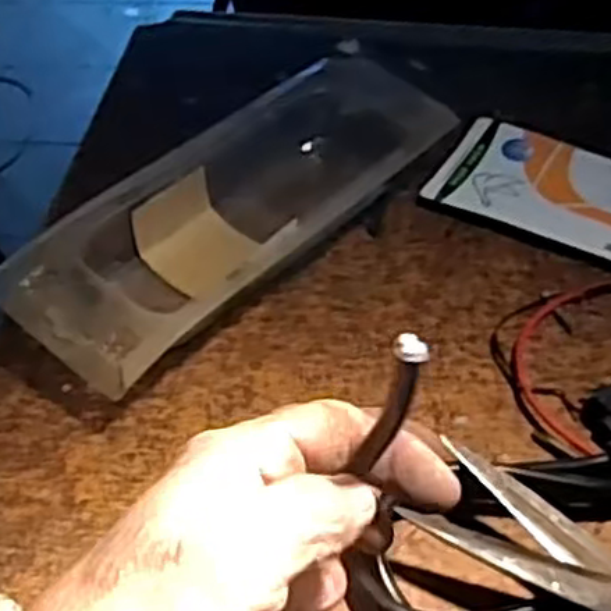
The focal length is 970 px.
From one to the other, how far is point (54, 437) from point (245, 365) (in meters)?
0.091

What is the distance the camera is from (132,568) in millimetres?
240

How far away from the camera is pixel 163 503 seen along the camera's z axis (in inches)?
9.93

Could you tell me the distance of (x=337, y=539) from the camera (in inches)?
10.29

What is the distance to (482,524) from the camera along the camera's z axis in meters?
0.388

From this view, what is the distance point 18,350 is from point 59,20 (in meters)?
2.107

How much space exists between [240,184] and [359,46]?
0.178 m

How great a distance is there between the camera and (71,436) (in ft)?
1.347

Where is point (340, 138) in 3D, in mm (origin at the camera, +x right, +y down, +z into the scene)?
(19, -93, 556)

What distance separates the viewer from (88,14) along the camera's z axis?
2422mm

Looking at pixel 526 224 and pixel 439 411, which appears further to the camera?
pixel 526 224

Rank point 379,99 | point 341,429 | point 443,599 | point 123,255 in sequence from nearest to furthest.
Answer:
point 341,429, point 443,599, point 123,255, point 379,99

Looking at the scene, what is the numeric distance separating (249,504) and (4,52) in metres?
2.220

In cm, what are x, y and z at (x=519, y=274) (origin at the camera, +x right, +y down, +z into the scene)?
(10.8, -1.5, 49.3)

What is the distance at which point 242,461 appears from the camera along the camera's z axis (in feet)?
0.884

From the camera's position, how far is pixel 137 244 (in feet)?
1.580

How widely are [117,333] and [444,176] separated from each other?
0.217 metres

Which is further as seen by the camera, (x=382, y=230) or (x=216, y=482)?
(x=382, y=230)

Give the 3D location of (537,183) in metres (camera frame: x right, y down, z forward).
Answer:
(0.127, -0.066, 0.541)

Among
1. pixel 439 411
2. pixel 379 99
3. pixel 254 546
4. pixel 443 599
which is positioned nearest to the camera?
pixel 254 546

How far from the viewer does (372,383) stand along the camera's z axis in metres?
0.438

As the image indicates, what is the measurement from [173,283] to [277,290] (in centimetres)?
5.2
